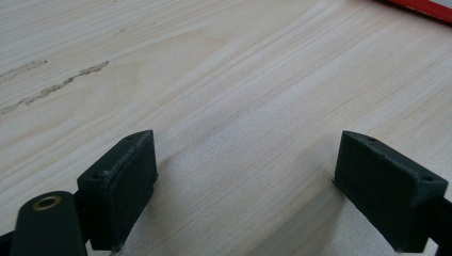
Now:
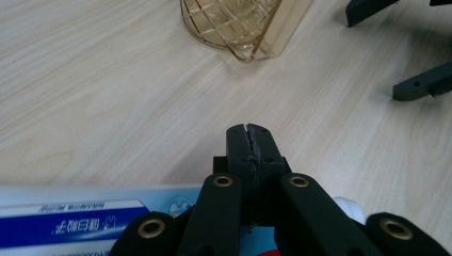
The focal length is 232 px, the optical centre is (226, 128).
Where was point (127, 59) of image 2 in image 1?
out of view
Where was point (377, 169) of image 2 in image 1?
out of view
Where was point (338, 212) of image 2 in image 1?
on the gripper
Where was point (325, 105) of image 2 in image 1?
out of view
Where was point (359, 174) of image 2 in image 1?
out of view
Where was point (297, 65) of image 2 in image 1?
out of view
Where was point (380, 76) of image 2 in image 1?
out of view
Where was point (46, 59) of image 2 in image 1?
out of view
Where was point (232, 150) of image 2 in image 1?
on the gripper
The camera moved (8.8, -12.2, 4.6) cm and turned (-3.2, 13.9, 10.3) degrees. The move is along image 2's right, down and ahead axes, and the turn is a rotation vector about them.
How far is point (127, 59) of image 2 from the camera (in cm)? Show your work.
In image 1: out of view, so can't triangulate
Estimated depth: about 15.5 cm
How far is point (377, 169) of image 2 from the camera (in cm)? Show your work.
In image 1: out of view, so can't triangulate
Estimated depth: about 14.5 cm
